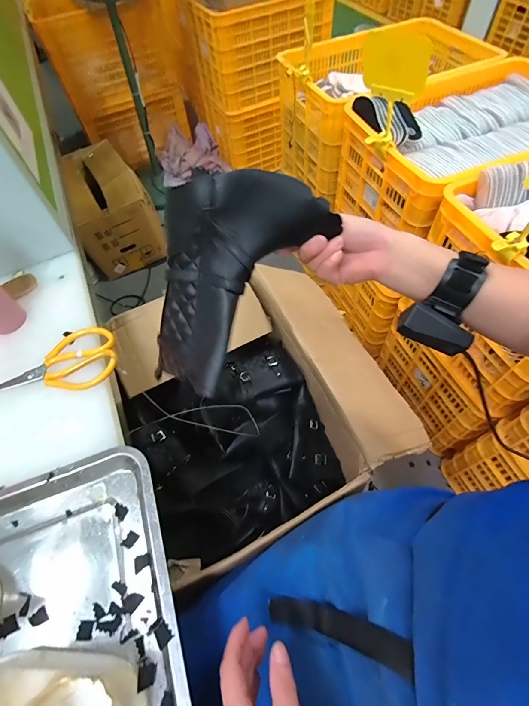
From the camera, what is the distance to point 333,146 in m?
1.03

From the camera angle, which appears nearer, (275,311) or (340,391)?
(340,391)

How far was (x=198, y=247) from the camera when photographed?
1.116 feet

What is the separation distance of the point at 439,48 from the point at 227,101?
3.023ft

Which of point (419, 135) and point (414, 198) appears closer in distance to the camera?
point (414, 198)

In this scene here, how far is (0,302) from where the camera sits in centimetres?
51.7

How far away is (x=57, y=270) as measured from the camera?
0.61 meters

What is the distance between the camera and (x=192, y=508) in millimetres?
521

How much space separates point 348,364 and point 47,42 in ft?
6.96

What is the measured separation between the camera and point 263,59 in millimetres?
1574

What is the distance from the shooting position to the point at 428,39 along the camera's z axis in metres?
1.19

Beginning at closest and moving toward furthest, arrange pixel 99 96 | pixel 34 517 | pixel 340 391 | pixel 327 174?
1. pixel 34 517
2. pixel 340 391
3. pixel 327 174
4. pixel 99 96

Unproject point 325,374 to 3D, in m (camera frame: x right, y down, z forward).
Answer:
(0.104, 0.037, 0.586)

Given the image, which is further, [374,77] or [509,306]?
[374,77]

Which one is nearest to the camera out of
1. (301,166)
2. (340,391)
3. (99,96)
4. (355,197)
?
(340,391)

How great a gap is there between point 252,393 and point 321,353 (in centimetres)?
16.0

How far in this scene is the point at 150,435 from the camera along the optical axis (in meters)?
0.64

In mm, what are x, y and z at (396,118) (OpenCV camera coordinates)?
(319, -567, 827)

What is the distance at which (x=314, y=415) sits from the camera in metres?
0.72

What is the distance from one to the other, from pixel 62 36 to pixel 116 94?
0.29m

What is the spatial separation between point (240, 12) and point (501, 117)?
3.921 ft

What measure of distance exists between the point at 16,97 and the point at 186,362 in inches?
80.33

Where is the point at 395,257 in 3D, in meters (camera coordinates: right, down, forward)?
(0.133, -0.096, 0.346)
